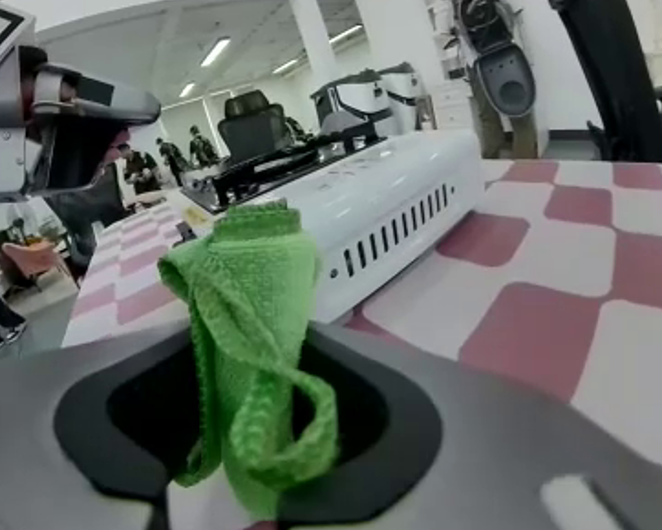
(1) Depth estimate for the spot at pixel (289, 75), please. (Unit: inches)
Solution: 169.8 inches.
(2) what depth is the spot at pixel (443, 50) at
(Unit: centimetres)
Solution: 237.2 centimetres.
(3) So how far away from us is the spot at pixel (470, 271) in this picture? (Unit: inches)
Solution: 8.3 inches.
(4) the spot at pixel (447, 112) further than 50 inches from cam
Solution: Yes.
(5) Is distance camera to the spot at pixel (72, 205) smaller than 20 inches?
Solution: No.
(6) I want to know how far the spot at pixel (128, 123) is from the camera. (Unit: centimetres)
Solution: 16.8 centimetres.
